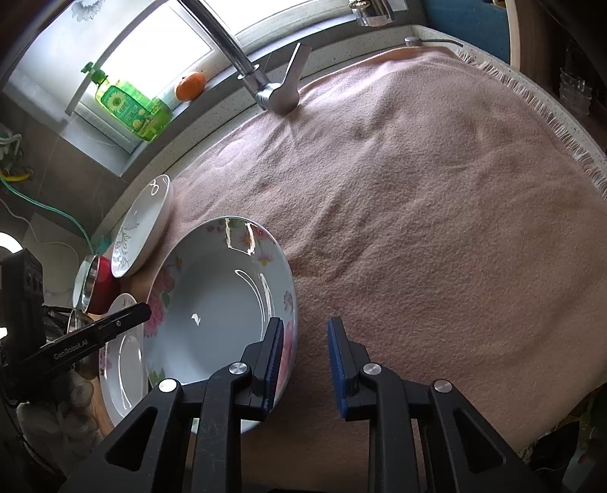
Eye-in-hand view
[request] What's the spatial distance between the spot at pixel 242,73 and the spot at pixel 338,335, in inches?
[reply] 13.3 inches.
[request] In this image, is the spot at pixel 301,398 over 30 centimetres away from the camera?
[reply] Nope.
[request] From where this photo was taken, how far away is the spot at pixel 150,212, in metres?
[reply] 0.343 metres.
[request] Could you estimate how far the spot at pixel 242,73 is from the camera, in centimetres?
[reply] 23.4 centimetres.
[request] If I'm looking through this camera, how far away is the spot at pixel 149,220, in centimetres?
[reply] 33.4 centimetres.
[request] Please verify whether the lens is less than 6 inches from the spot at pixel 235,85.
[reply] Nope.
